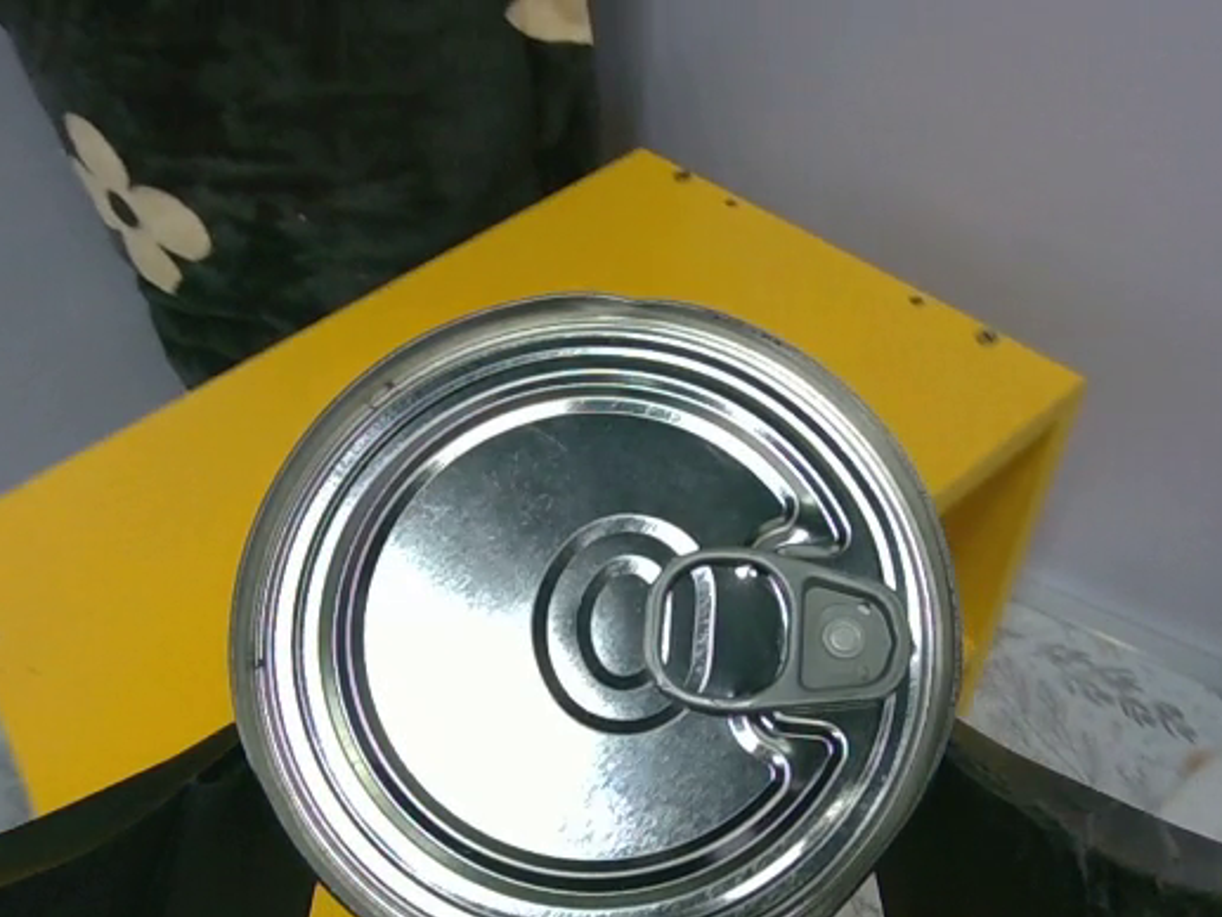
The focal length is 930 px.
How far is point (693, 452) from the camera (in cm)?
11.3
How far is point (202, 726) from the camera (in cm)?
27.4
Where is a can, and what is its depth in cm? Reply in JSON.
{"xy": [592, 658], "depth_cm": 10.9}
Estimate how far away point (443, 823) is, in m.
0.11
